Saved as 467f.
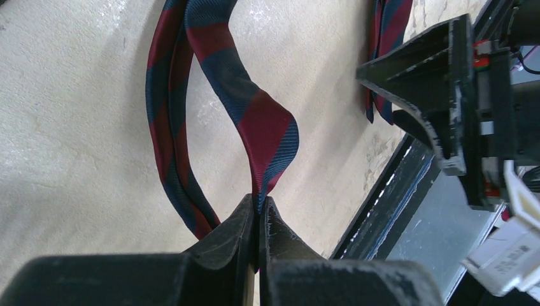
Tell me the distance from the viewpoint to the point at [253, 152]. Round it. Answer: 12 centimetres
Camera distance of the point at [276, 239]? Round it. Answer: 9 centimetres
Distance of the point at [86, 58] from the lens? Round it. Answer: 15 centimetres
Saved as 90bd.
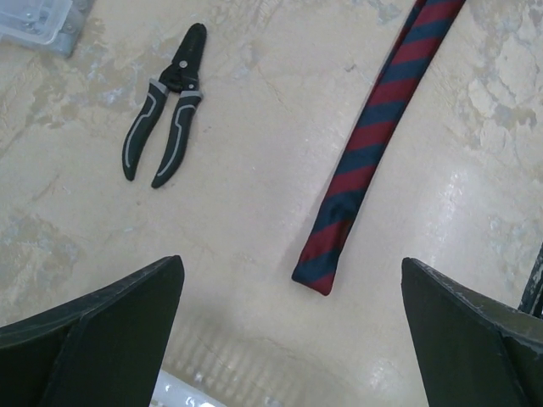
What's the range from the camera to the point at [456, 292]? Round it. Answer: 10 centimetres
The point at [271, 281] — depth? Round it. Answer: 35 centimetres
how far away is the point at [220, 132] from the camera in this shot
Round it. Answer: 38 centimetres
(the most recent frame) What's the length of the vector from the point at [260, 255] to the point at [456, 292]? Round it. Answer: 27 centimetres
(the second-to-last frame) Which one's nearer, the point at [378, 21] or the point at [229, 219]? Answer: the point at [229, 219]
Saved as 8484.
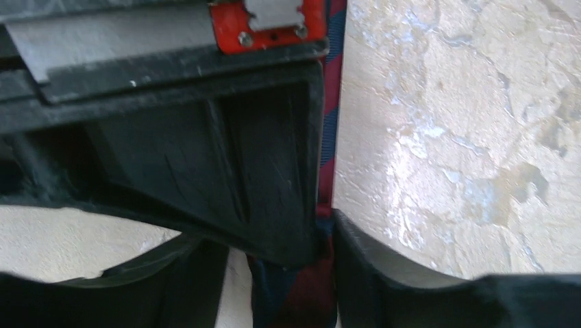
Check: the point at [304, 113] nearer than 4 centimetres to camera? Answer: no
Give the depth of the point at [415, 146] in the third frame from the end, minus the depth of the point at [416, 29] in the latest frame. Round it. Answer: 22 centimetres
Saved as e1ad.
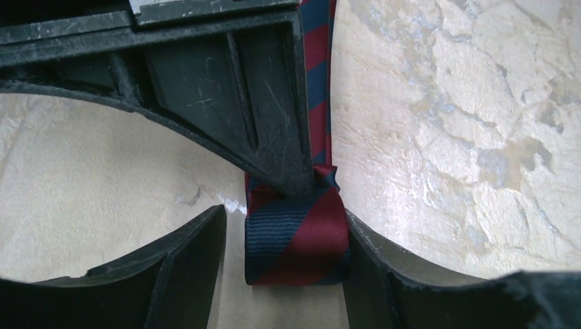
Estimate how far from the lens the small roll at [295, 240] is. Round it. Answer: 11 centimetres
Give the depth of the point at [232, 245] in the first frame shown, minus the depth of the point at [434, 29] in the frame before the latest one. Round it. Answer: -9 centimetres
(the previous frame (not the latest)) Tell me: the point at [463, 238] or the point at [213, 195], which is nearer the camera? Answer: the point at [213, 195]
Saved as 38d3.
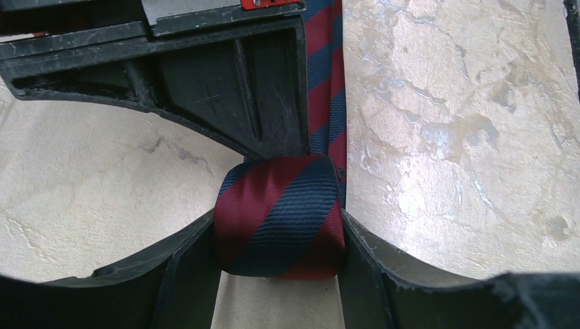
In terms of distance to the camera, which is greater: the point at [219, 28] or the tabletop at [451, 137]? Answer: the tabletop at [451, 137]
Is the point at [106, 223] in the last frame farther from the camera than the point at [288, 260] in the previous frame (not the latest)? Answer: yes
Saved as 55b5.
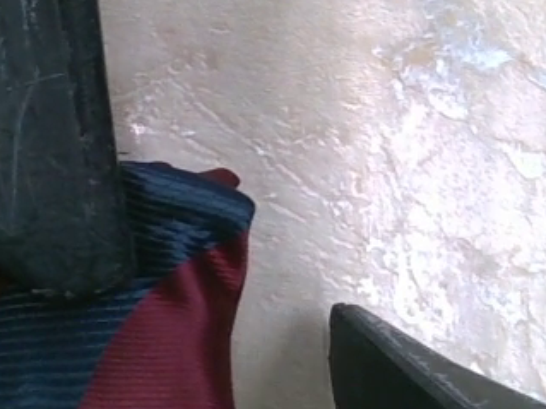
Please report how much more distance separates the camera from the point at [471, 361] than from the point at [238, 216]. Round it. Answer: 6 centimetres
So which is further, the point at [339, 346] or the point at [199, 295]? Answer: the point at [339, 346]
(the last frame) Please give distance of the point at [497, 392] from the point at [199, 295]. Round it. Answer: 4 centimetres
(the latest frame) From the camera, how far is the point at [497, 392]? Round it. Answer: 10 centimetres
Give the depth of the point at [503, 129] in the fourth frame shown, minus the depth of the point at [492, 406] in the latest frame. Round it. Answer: 8 centimetres
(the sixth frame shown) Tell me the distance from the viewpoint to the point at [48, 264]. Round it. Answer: 9 centimetres
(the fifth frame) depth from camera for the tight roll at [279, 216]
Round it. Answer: 11 centimetres
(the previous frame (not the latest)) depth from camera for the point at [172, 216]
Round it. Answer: 16 centimetres
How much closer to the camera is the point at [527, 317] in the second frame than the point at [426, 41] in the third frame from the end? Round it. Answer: 11 centimetres
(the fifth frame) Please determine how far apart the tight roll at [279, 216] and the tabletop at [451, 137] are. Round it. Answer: 13 centimetres
